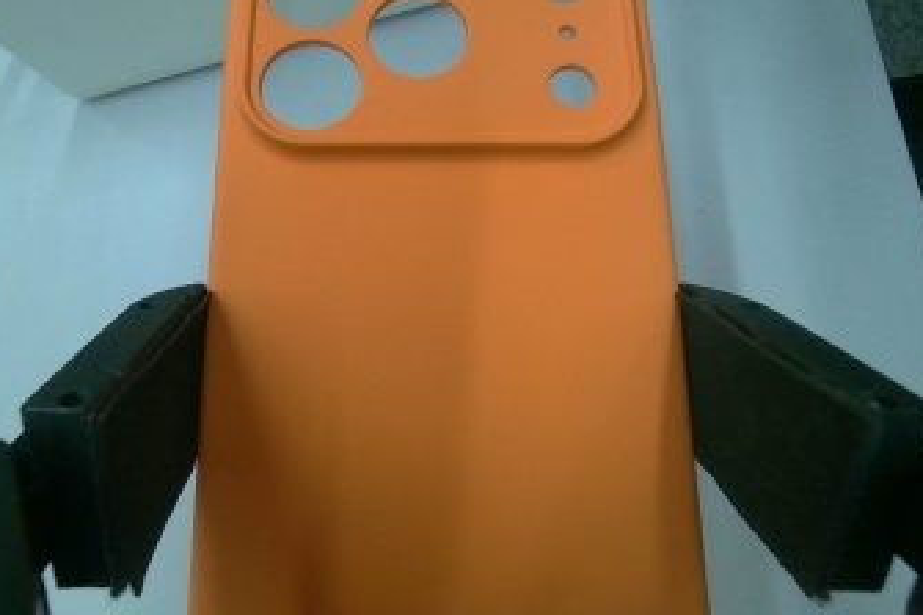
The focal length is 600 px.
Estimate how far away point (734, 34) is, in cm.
20.7
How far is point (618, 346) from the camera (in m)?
0.084
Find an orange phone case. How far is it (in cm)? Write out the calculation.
Position in the image: (450, 470)
Edges: (213, 284), (673, 284)
Span in pixels = 673 − 213 = 460 px
Physical span ≈ 6.7 cm
Depth = focal length × physical span ÷ span in pixels = 600 × 6.7 ÷ 460 = 8.7 cm
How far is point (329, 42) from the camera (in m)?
0.094
